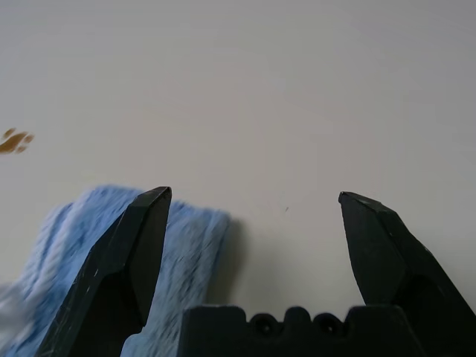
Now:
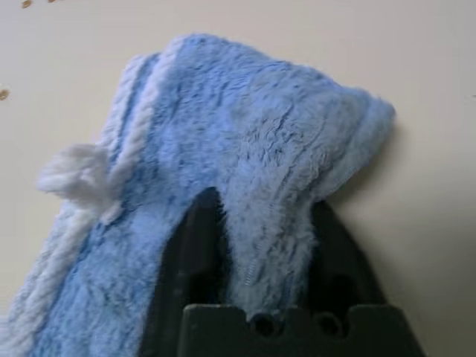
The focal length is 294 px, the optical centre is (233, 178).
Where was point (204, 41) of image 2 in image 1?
[106, 191]
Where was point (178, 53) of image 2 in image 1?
[86, 202]
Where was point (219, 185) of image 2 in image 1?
hidden
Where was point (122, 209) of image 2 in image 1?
[34, 327]
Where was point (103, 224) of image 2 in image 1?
[17, 344]
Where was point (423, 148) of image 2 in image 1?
[257, 248]
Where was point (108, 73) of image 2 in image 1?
[42, 209]
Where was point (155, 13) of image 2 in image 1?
[83, 160]
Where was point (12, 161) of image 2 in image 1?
out of view
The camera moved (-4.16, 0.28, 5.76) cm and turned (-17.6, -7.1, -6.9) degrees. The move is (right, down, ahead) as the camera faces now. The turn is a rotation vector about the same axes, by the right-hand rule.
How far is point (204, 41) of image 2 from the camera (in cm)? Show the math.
Match in image 1: (106, 191)
Lens distortion: small
With the camera's turn undone = (106, 191) rotated by (17.6, 7.1, 6.9) degrees = (148, 87)
Disparity in x = 148 - 204 = -56 px
Pixels from centre = 148 - 233 = -85 px
Depth = (focal length × move right - pixels from centre × move ahead) / disparity = (294 × (-4.16) - (-85) × 5.76) / (-56) = (-1223.04 - (-489.6)) / (-56) = -733.44 / (-56) = 13.1 cm
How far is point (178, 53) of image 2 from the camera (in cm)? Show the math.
Match in image 1: (86, 202)
Lens distortion: small
With the camera's turn undone = (86, 202) rotated by (17.6, 7.1, 6.9) degrees = (129, 96)
Disparity in x = 129 - 178 = -49 px
Pixels from centre = 129 - 233 = -104 px
Depth = (focal length × move right - pixels from centre × move ahead) / disparity = (294 × (-4.16) - (-104) × 5.76) / (-49) = (-1223.04 - (-599.04)) / (-49) = -624 / (-49) = 12.7 cm
